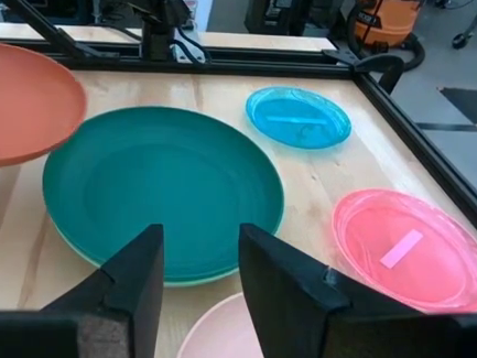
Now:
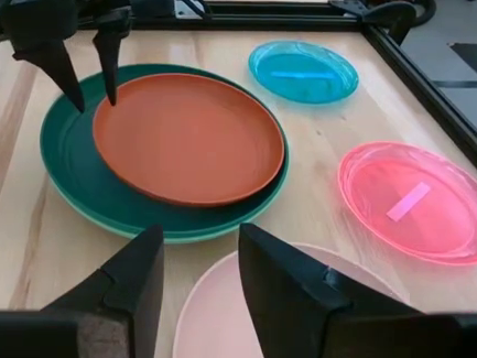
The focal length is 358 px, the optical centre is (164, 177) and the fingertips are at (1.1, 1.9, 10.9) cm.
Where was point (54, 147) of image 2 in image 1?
[54, 184]
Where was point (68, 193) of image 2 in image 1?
[66, 231]
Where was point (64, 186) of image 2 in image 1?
[62, 224]
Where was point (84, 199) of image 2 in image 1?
[80, 239]
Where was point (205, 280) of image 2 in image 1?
[203, 322]
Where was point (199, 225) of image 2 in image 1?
[195, 269]
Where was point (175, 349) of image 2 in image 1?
out of view
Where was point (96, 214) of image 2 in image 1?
[91, 253]
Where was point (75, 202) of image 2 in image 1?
[72, 240]
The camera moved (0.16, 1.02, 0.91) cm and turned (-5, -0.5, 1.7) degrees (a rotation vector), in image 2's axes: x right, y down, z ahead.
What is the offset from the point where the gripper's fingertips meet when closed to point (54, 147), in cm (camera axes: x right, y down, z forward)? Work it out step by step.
Same point in image 1: (54, 184)
Lens distortion: small
With the camera's turn undone = (54, 184) rotated by (5, 0.5, -1.7) degrees = (57, 156)
Shift in y = 156 - 147 = 9 px, too small to triangulate
Depth ~ 34.2 cm
Right of the camera = (x - centre x) * depth / focal length = (54 - 164) * 34.2 / 358 = -10.5 cm
Down from the camera = (y - centre y) * depth / focal length = (147 - 177) * 34.2 / 358 = -2.9 cm
From the fingertips = (right, down, depth) - fingertips = (-10.5, -2.9, 34.2) - (1.1, 1.9, 10.9) = (-11.6, -4.8, 23.3) cm
Between the fingers? no
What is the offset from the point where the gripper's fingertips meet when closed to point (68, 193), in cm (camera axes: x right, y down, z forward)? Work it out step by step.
Same point in image 1: (66, 231)
Lens distortion: small
With the camera's turn undone = (66, 231) rotated by (5, 0.5, -1.7) degrees = (71, 202)
Shift in y = 202 - 193 = 9 px, too small to triangulate
Depth ~ 30.0 cm
Right of the camera = (x - centre x) * depth / focal length = (68 - 164) * 30.0 / 358 = -8.0 cm
Down from the camera = (y - centre y) * depth / focal length = (193 - 177) * 30.0 / 358 = 1.3 cm
From the fingertips = (right, down, depth) - fingertips = (-8.0, 1.3, 30.0) - (1.1, 1.9, 10.9) = (-9.1, -0.6, 19.1) cm
Between the fingers? no
